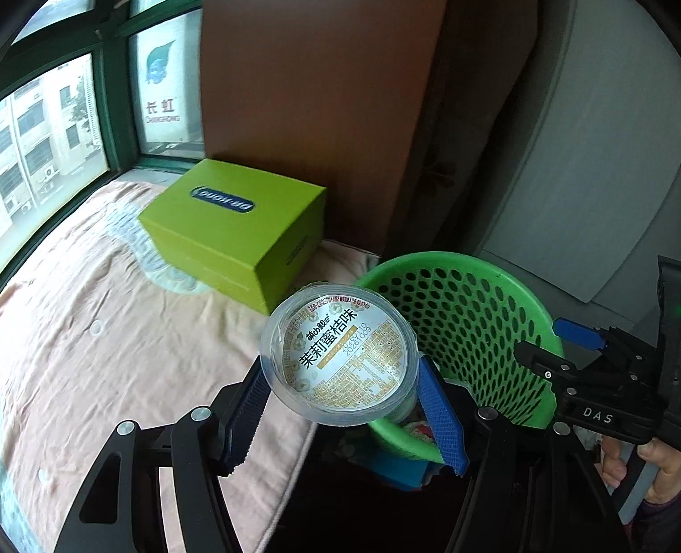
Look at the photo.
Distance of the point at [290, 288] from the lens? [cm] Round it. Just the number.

33

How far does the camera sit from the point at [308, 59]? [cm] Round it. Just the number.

23

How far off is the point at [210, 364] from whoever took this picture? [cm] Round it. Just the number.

25

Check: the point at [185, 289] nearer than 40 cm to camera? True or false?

true

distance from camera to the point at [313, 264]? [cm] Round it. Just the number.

35

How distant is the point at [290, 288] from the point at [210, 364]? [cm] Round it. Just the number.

13

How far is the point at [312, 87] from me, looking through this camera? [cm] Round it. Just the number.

25

